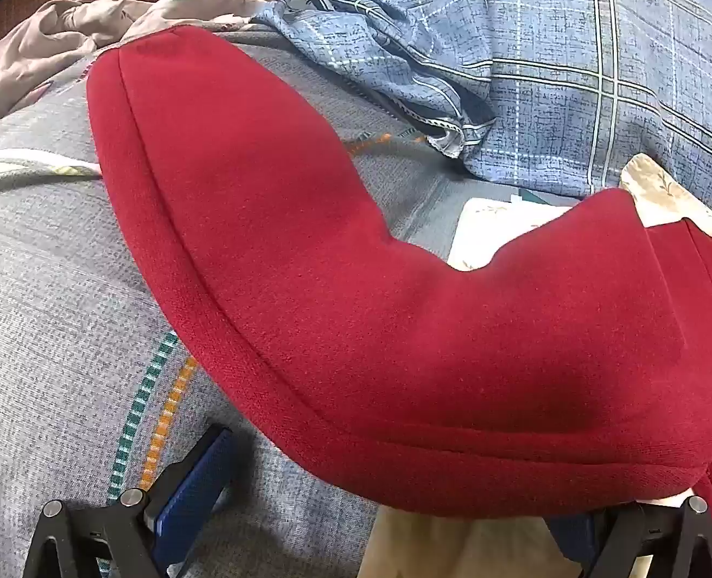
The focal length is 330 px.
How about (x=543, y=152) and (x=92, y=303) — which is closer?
(x=92, y=303)

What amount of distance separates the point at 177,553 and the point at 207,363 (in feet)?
0.178

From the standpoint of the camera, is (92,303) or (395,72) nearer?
(92,303)

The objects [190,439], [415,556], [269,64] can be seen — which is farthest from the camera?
[269,64]

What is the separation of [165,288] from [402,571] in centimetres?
10.9

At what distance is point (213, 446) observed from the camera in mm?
86

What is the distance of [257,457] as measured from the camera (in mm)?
105

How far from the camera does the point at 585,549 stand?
0.042 metres

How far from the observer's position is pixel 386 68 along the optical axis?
19.8cm

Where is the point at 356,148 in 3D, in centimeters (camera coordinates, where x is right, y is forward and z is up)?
(0.0, 17.6, 7.9)

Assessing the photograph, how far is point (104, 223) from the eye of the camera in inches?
3.56

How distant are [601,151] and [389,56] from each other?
189 millimetres

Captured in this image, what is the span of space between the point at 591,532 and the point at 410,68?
0.284m

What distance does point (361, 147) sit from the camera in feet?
0.589

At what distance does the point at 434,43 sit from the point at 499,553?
0.321 metres

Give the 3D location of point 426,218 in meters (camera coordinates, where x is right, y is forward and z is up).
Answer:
(0.046, 0.216, 0.048)

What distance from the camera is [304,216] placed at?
0.411 ft

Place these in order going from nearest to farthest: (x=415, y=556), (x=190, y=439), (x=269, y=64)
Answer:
(x=415, y=556)
(x=190, y=439)
(x=269, y=64)

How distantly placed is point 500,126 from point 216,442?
30.4 cm

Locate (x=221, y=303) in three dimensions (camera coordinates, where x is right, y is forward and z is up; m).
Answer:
(-0.040, 0.094, -0.004)

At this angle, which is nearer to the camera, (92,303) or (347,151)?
(92,303)

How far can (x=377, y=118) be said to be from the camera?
0.657 ft

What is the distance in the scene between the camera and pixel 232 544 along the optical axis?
0.080 meters
